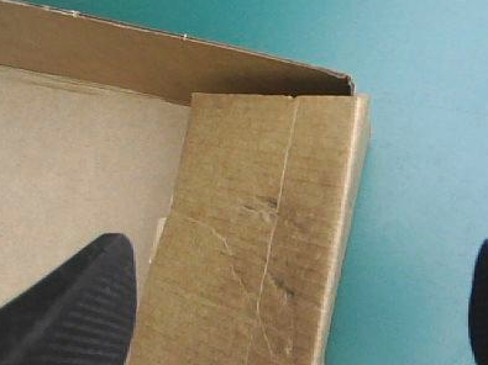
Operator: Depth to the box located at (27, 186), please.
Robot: 33.8 cm
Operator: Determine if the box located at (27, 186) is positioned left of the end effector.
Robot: yes
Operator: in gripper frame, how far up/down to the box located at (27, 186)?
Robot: down: 8.1 cm
